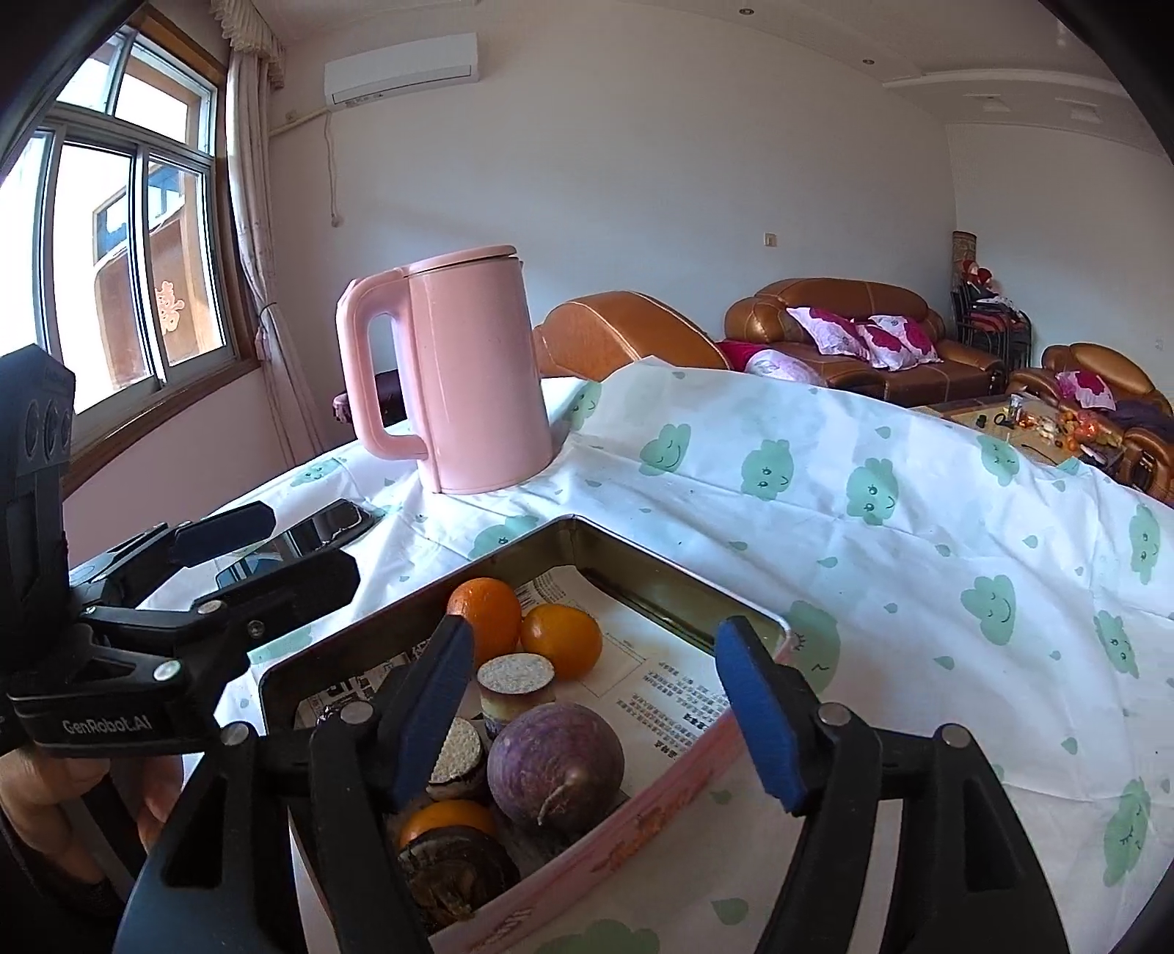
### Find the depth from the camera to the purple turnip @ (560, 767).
The purple turnip @ (560, 767) has a depth from the camera of 12.4 cm.

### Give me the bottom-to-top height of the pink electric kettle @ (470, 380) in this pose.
In this pose, the height of the pink electric kettle @ (470, 380) is 19.5 cm.

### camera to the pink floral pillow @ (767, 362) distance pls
The camera is separated from the pink floral pillow @ (767, 362) by 132.6 cm.

